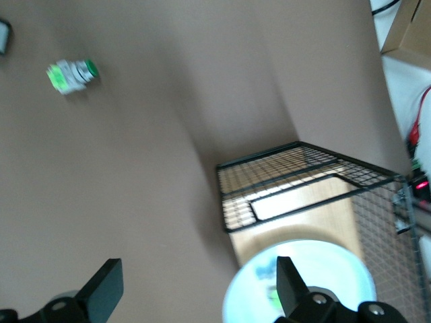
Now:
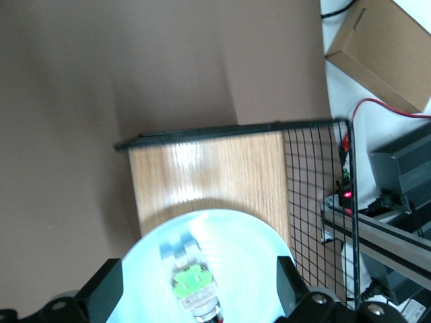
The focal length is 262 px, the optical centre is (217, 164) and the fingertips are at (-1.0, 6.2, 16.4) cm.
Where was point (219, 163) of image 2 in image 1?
[292, 200]
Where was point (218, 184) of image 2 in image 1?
[293, 216]
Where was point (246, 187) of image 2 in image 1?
[318, 215]
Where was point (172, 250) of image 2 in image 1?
[265, 273]
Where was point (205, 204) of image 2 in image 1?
[285, 234]
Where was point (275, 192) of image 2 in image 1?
[343, 215]
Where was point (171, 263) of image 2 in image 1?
[265, 283]
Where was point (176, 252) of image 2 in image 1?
[269, 273]
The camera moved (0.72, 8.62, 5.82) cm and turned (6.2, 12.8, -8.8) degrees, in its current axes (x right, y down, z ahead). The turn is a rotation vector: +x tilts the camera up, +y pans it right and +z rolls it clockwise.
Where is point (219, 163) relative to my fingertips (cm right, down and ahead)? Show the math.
Same point in image 1: (292, 200)
Lens distortion: small
Corrected for the turn = (292, 200) rotated by (-6.2, -12.8, 8.8) degrees = (224, 234)
Parallax in y = 234 − 163 = 71 px
Pixels from centre = 234 − 164 = 70 px
Depth = (focal length × move down − pixels from centre × move ahead) / parallax = (262 × 8.62 − 70 × 5.82) / 71 = (2258.44 − 407.4) / 71 = 1851.04 / 71 = 26.1 cm
Right of the camera = (x − centre x) × depth / focal length = (219 − 217) × 26.1 / 262 = 0.2 cm
Down from the camera = (y − centre y) × depth / focal length = (163 − 164) × 26.1 / 262 = -0.1 cm
Offset = (right, down, depth) − fingertips = (0.2, -0.1, 26.1) − (-1.0, 6.2, 16.4) = (1.2, -6.3, 9.7) cm
Between the fingers? no
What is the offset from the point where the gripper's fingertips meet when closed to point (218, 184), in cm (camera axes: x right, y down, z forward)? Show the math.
Same point in image 1: (293, 216)
Lens distortion: small
Corrected for the turn = (293, 216) rotated by (-6.2, -12.8, 8.8) degrees = (223, 250)
Parallax in y = 250 − 184 = 66 px
Pixels from centre = 250 − 164 = 86 px
Depth = (focal length × move down − pixels from centre × move ahead) / parallax = (262 × 8.62 − 86 × 5.82) / 66 = (2258.44 − 500.52) / 66 = 1757.92 / 66 = 26.6 cm
Right of the camera = (x − centre x) × depth / focal length = (218 − 217) × 26.6 / 262 = 0.1 cm
Down from the camera = (y − centre y) × depth / focal length = (184 − 164) × 26.6 / 262 = 2.0 cm
Offset = (right, down, depth) − fingertips = (0.1, 2.0, 26.6) − (-1.0, 6.2, 16.4) = (1.1, -4.2, 10.2) cm
Between the fingers? no
